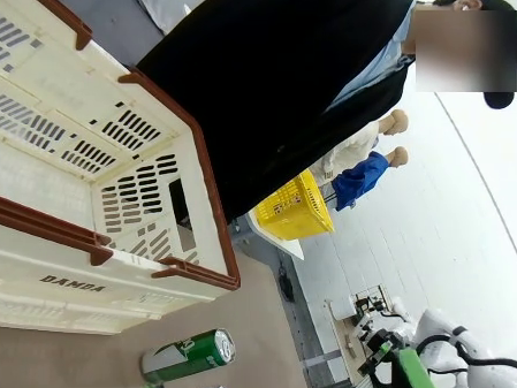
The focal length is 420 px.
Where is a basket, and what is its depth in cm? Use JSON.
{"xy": [47, 170], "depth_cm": 53.3}
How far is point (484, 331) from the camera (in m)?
3.81
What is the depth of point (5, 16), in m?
0.30
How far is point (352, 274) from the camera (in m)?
4.59
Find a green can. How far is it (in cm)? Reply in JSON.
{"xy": [206, 351], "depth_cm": 54.2}
